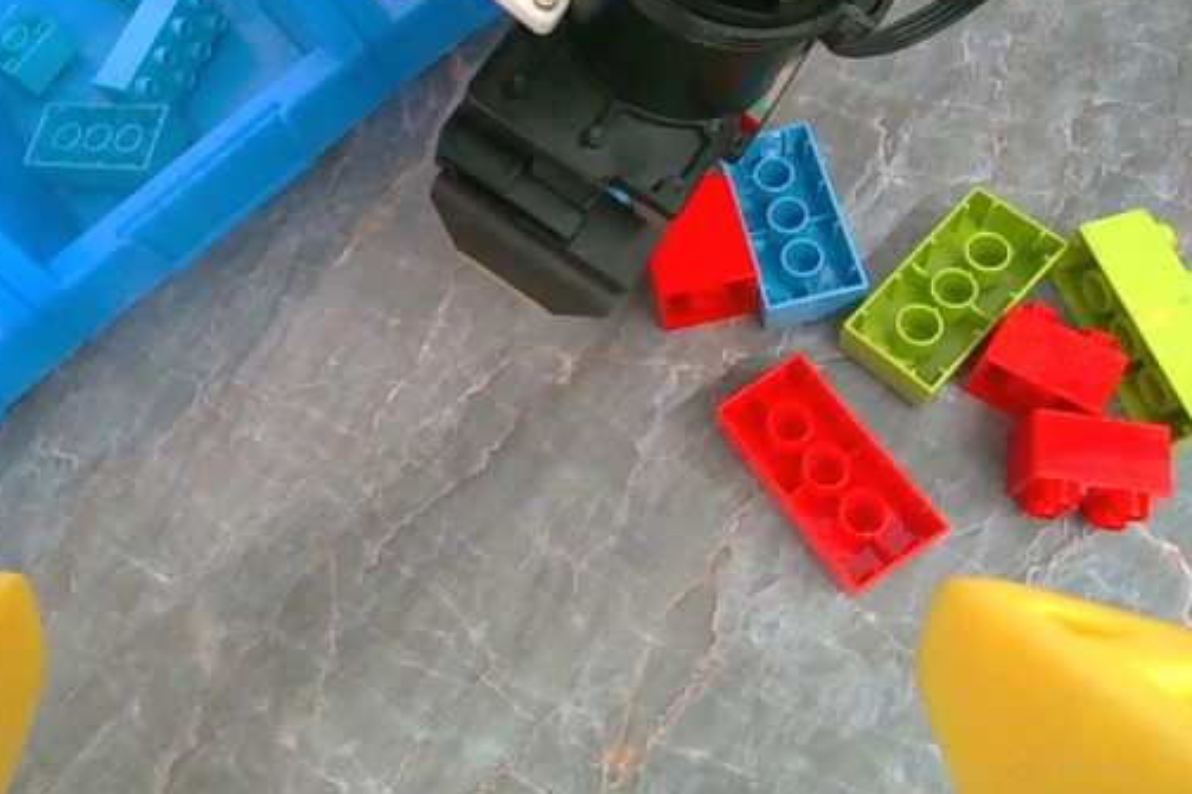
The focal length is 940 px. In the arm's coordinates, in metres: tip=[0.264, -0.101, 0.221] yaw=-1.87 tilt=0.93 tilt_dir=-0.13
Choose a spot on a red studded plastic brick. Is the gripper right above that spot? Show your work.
Red studded plastic brick: pixel (851, 506)
Going straight down, the gripper lands at: (647, 694)
Offset right in the image ≈ 0.064 m
Offset up in the image ≈ 0.047 m
Image right, in the arm's axes = (cos(yaw), sin(yaw)) = (cos(-1.87), sin(-1.87)) = (-0.295, -0.956)
Image up, in the arm's axes = (-sin(yaw), cos(yaw)) = (0.956, -0.295)
Move = offset right · image right + offset up · image up = 0.064 · (-0.295, -0.956) + 0.047 · (0.956, -0.295) = (0.026, -0.075) m
Target = tip + move = (0.264, -0.101) + (0.026, -0.075) = (0.290, -0.176) m
Length of the move = √(0.026² + (-0.075)²) = 0.079 m
Lined up (within 0.02 m)? 0.079 ≥ 0.02, so no
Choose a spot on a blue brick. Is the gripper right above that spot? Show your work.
Blue brick: pixel (811, 269)
Going straight down, the gripper lands at: (647, 694)
Offset right in the image ≈ 0.065 m
Offset up in the image ≈ 0.124 m
Image right, in the arm's axes = (cos(yaw), sin(yaw)) = (cos(-1.87), sin(-1.87)) = (-0.295, -0.956)
Image up, in the arm's axes = (-sin(yaw), cos(yaw)) = (0.956, -0.295)
Move = offset right · image right + offset up · image up = 0.065 · (-0.295, -0.956) + 0.124 · (0.956, -0.295) = (0.099, -0.099) m
Target = tip + move = (0.264, -0.101) + (0.099, -0.099) = (0.363, -0.200) m
Length of the move = √(0.099² + (-0.099)²) = 0.140 m
Lined up (within 0.02 m)? 0.140 ≥ 0.02, so no
